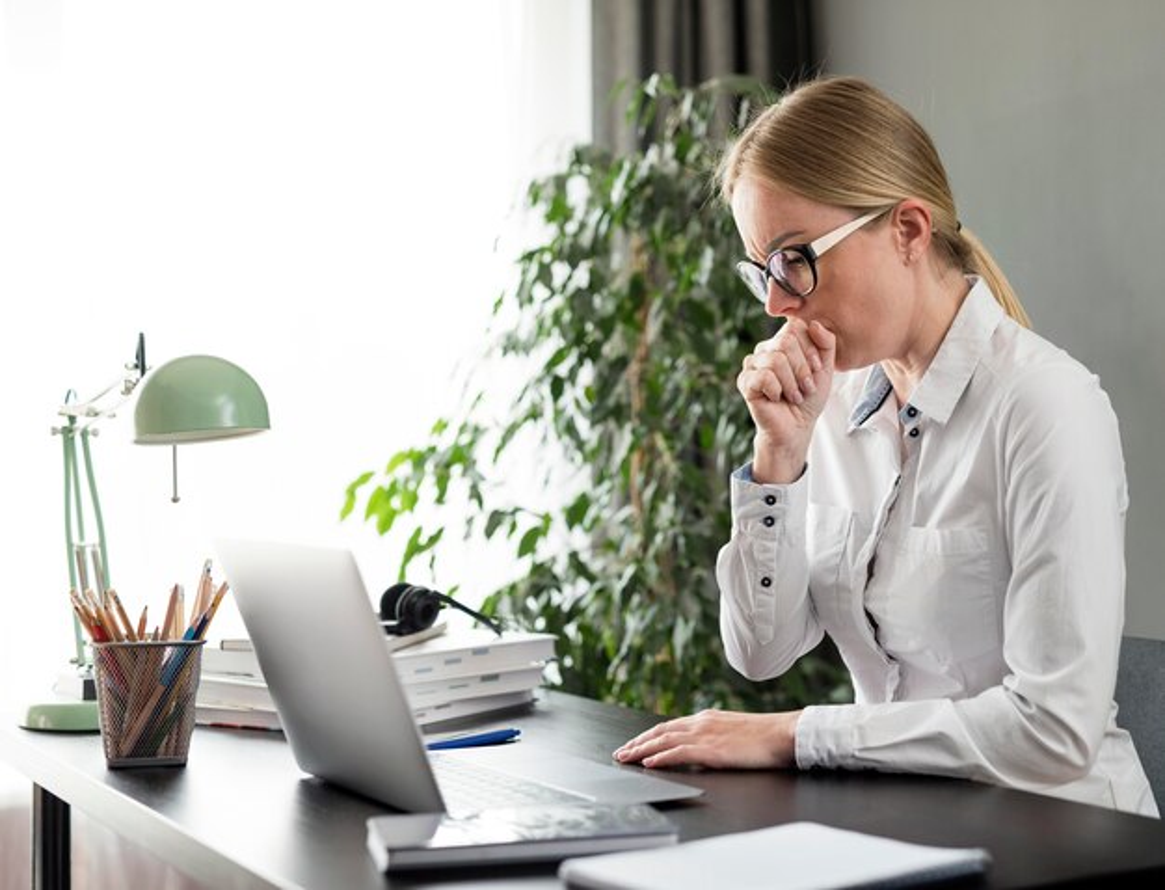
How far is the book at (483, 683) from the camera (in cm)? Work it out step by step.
Edges: (407, 696), (542, 676)
Physical size across the line of sight ~ 14.8 cm
Apparent size = sqrt((542 - 407)**2 + (696 - 676)**2) = 136 px
Focal length ~ 1610 px
Distance = focal length * physical size / apparent size = 1610 * 14.8 / 136 = 175.2 cm
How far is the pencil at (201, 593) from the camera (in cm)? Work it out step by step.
Edges: (209, 558), (195, 619)
Physical size across the line of sight ~ 6.0 cm
Apparent size = sqrt((209 - 195)**2 + (619 - 558)**2) = 63 px
Distance = focal length * physical size / apparent size = 1610 * 6.0 / 63 = 153.3 cm
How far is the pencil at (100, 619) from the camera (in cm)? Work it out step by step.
Edges: (88, 588), (105, 642)
Physical size across the line of sight ~ 5.1 cm
Apparent size = sqrt((105 - 88)**2 + (642 - 588)**2) = 57 px
Distance = focal length * physical size / apparent size = 1610 * 5.1 / 57 = 144.1 cm
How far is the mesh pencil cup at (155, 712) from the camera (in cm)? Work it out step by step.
Edges: (148, 642), (148, 766)
Physical size across the line of sight ~ 11.3 cm
Apparent size = 766 - 642 = 124 px
Distance = focal length * physical size / apparent size = 1610 * 11.3 / 124 = 146.7 cm
